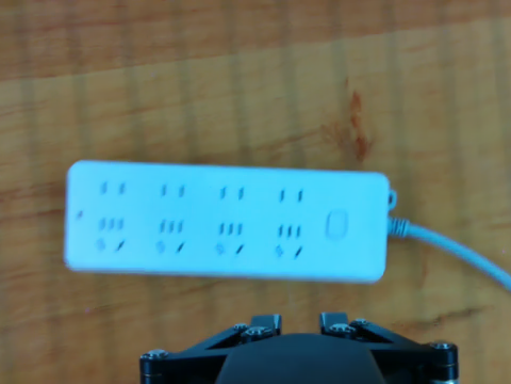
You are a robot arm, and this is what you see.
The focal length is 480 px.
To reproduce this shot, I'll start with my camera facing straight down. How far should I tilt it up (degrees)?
6
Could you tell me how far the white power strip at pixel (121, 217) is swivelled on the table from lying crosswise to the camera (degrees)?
2
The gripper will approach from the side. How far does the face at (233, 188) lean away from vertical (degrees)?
89
